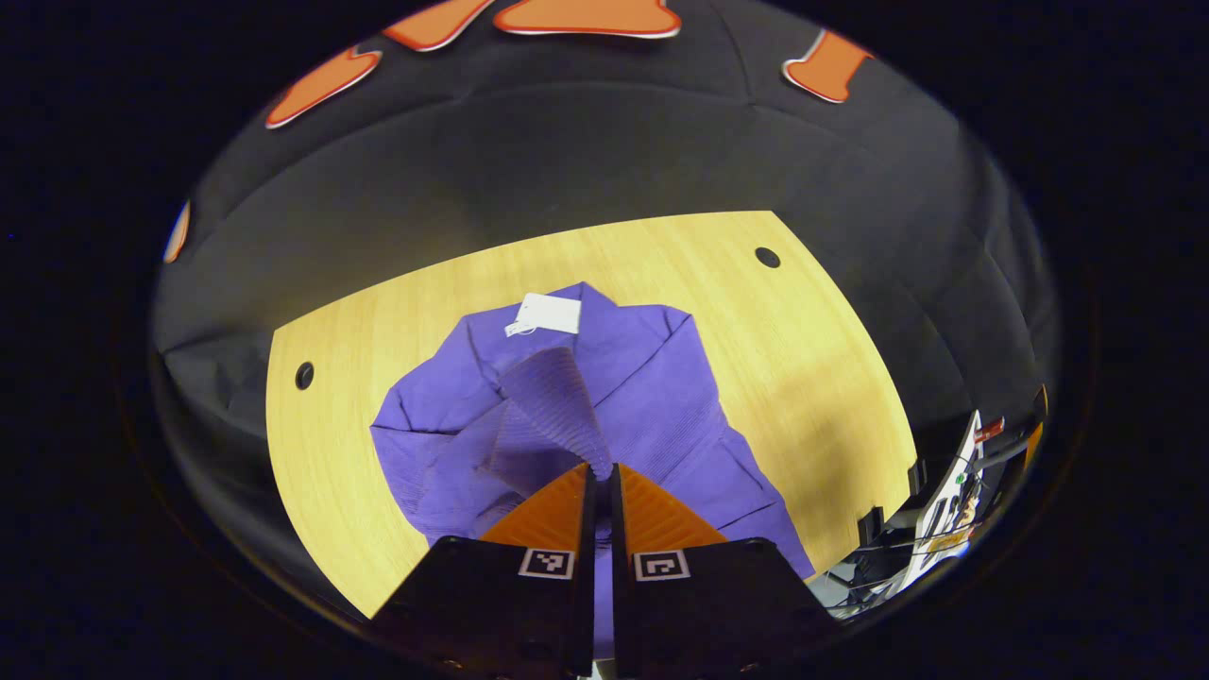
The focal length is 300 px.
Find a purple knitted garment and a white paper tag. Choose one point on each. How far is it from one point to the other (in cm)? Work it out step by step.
Purple knitted garment: pixel (652, 397), depth ≈ 36.7 cm
White paper tag: pixel (545, 314), depth ≈ 41.9 cm
Gap across the image ≈ 18.9 cm
Depth gap = 41.9 - 36.7 = 5.2 cm
Total distance = √(gap across the image² + depth gap²) = √(18.9² + 5.2²) = 19.6 cm
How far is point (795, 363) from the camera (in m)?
0.40
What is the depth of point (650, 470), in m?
0.32
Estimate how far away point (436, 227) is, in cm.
34.9
